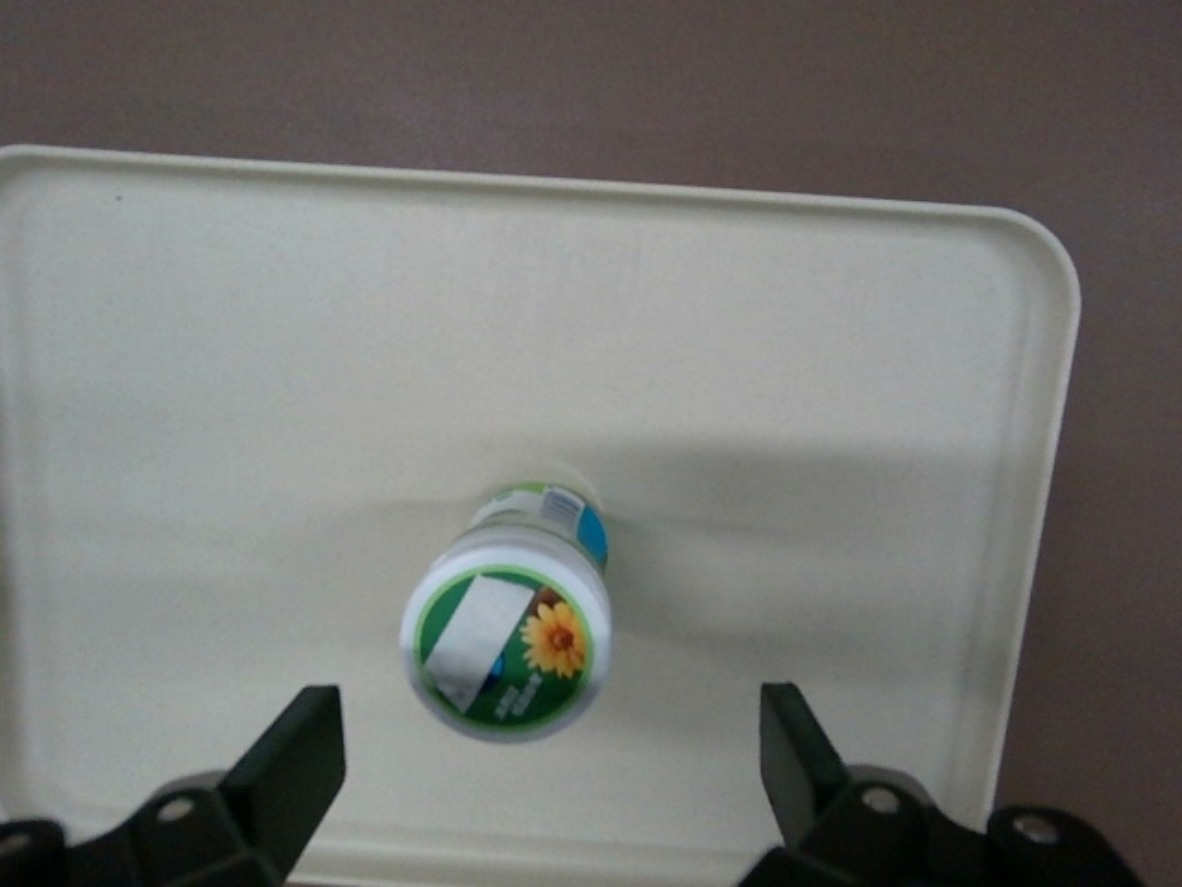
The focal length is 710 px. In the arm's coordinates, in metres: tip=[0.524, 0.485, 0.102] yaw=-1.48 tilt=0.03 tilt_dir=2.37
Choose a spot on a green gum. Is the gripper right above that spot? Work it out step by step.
Green gum: pixel (508, 632)
Going straight down, the gripper lands at: (564, 637)
Gap right in the image ≈ -0.015 m
Gap up in the image ≈ 0.001 m
Image right, in the arm's axes = (cos(yaw), sin(yaw)) = (cos(-1.48), sin(-1.48)) = (0.091, -0.996)
Image up, in the arm's axes = (-sin(yaw), cos(yaw)) = (0.996, 0.091)
Move = gap right * image right + gap up * image up = -0.015 * (0.091, -0.996) + 0.001 * (0.996, 0.091) = (0.000, 0.015) m
Goal = tip + move = (0.524, 0.485) + (0.000, 0.015) = (0.524, 0.500) m
Distance to move = sqrt(0.000^2 + 0.015^2) = 0.015 m
Lined up (within 0.02 m)? 0.015 < 0.02, so yes
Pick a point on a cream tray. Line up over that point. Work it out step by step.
Cream tray: pixel (222, 333)
Going straight down, the gripper lands at: (564, 637)
Gap right in the image ≈ -0.127 m
Gap up in the image ≈ 0.080 m
Image right, in the arm's axes = (cos(yaw), sin(yaw)) = (cos(-1.48), sin(-1.48)) = (0.091, -0.996)
Image up, in the arm's axes = (-sin(yaw), cos(yaw)) = (0.996, 0.091)
Move = gap right * image right + gap up * image up = -0.127 * (0.091, -0.996) + 0.080 * (0.996, 0.091) = (0.068, 0.134) m
Goal = tip + move = (0.524, 0.485) + (0.068, 0.134) = (0.592, 0.619) m
Distance to move = sqrt(0.068^2 + 0.134^2) = 0.150 m
Already lined up (within 0.02 m)? 0.150 >= 0.02, so no
